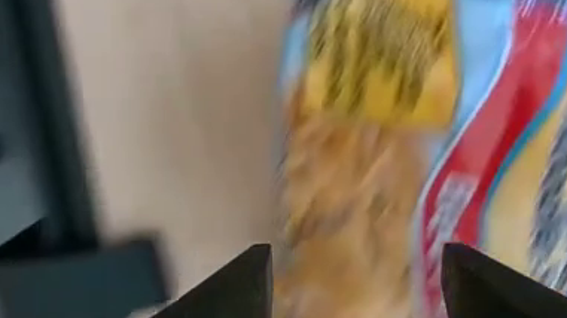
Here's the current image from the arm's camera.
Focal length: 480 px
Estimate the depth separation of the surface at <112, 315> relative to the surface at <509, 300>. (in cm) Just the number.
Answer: 7.7
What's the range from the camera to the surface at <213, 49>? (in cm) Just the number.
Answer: 13.9
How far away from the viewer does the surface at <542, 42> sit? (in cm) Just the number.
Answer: 10.2
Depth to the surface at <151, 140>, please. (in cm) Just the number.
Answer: 14.5
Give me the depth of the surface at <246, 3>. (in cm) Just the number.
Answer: 13.6
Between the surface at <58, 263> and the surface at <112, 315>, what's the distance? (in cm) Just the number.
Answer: 2.3
